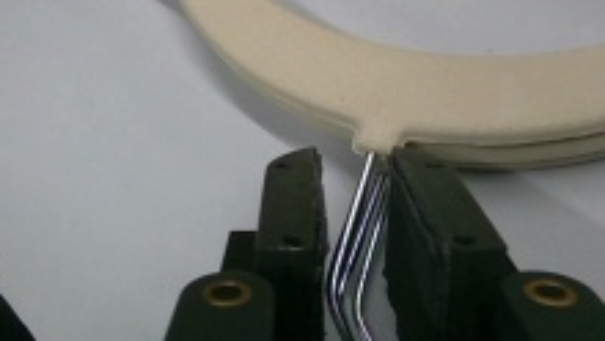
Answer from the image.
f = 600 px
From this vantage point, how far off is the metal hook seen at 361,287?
3.7 in.
